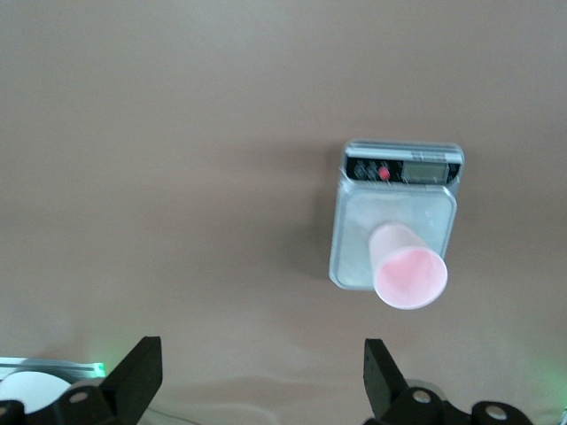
**Compare the depth of the surface at [29, 136] and the surface at [538, 306]; which is closer to the camera?**
Should be the surface at [29, 136].

**The surface at [29, 153] is how far from the camera?**
The depth is 43.3cm.

**How much extra depth does the surface at [70, 304] have over the surface at [427, 251]?**
I'd say 15.2cm.

**What depth would a depth sensor at the camera report for the surface at [36, 62]?**
38.9cm.

**how far away is the surface at [114, 48] from the camera in this shot**
Depth: 38.2cm.

**How far are the surface at [114, 48] and the surface at [538, 306] from each other?**
Looks like 67.9cm.

**Find the distance between the surface at [427, 251] and the surface at [36, 62].**
It comes to 49.1cm.

